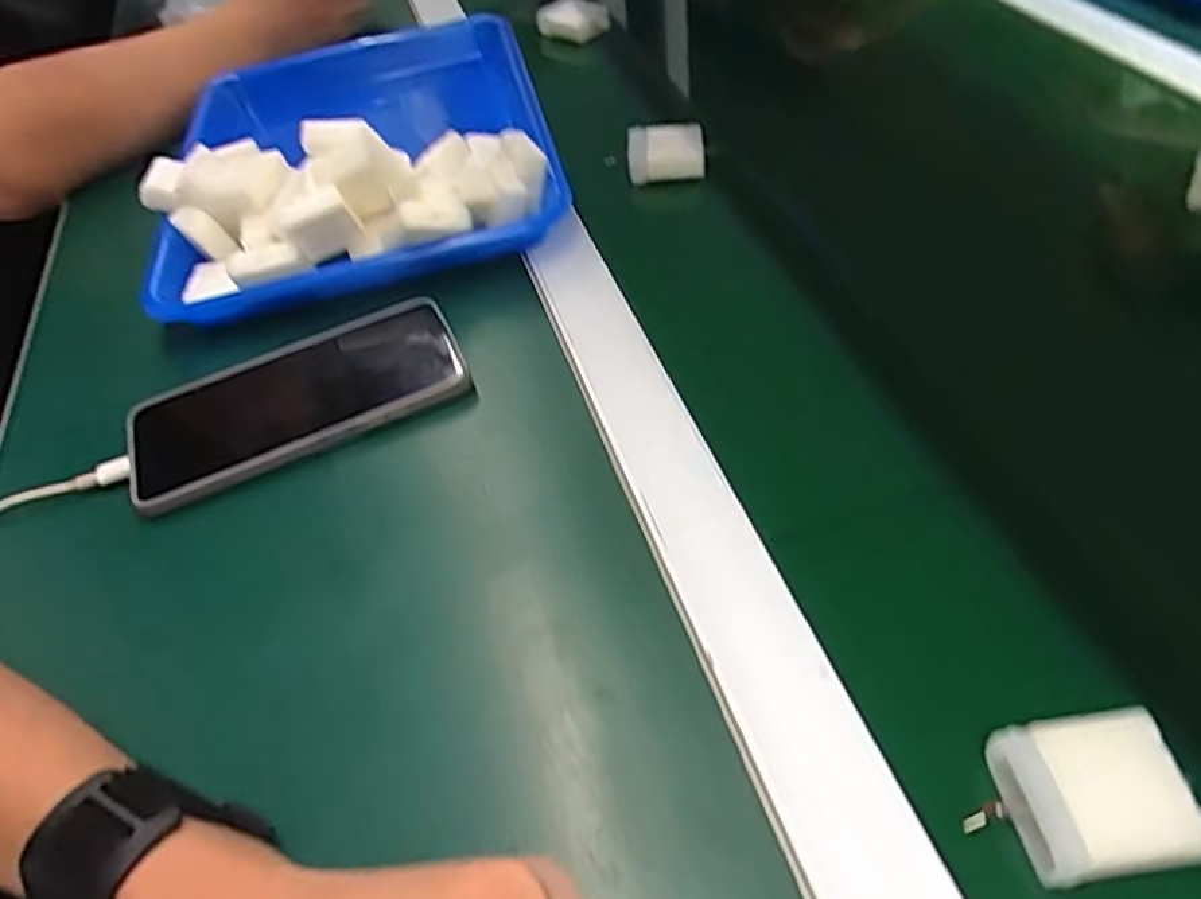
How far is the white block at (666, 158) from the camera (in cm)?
54.6
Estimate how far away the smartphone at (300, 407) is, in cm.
43.0
